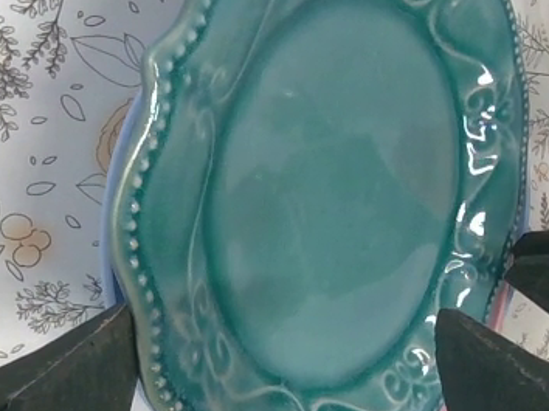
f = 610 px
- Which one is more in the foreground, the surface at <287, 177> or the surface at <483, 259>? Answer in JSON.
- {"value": "surface at <287, 177>"}
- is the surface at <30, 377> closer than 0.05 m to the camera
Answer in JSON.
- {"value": false}
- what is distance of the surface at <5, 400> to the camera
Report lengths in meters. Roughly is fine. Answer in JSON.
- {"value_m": 0.09}
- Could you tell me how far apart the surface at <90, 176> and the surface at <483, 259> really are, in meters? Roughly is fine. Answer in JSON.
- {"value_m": 0.17}
